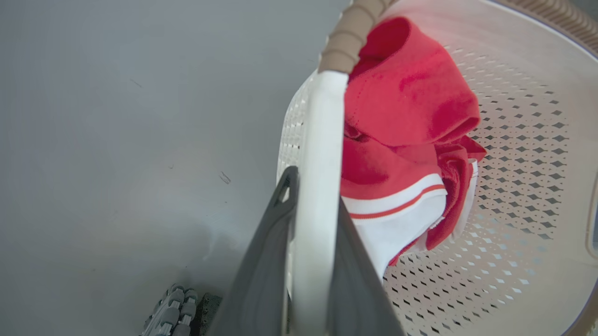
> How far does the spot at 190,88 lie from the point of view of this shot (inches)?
10.6 in or so.
